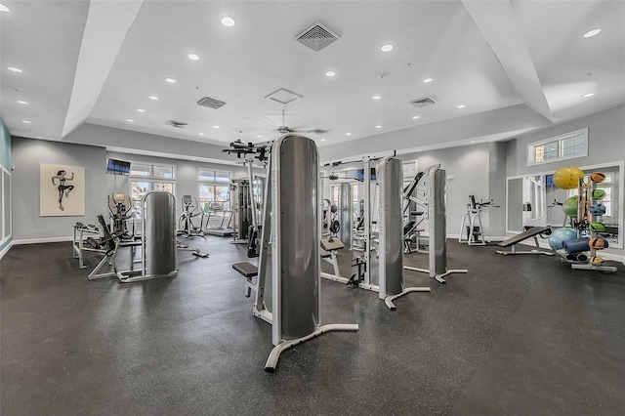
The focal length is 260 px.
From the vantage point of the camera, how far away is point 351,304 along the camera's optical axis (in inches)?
124

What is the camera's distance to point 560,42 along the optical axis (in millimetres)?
3535

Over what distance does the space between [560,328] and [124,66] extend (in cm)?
726

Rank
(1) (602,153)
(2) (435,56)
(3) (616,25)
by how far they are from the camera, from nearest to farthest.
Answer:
(3) (616,25) → (2) (435,56) → (1) (602,153)

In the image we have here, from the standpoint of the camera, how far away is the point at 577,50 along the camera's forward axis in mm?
3719

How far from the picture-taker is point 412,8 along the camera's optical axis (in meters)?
3.26

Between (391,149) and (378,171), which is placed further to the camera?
(391,149)

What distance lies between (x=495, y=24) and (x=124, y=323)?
5502 mm

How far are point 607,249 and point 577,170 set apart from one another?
191 cm

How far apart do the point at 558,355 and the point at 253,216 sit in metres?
2.87

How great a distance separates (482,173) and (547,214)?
2.11 m

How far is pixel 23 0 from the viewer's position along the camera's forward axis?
2564 millimetres

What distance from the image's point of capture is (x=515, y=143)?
8.22 m

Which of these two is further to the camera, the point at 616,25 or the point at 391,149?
the point at 391,149

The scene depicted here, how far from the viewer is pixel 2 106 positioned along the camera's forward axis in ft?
17.9

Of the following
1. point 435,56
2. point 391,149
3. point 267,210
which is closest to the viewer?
point 267,210

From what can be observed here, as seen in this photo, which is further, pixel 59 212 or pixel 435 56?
pixel 59 212

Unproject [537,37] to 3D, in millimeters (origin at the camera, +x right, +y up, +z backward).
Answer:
(2999, 2270, -3447)

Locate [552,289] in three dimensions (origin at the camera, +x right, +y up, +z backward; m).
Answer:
(3.43, -1.17, -3.71)

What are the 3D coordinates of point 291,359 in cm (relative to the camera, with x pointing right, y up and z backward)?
(-16, -119, -203)

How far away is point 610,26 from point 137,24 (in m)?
6.13

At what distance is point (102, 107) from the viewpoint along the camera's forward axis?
6727 millimetres

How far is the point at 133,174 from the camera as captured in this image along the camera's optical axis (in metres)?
10.3
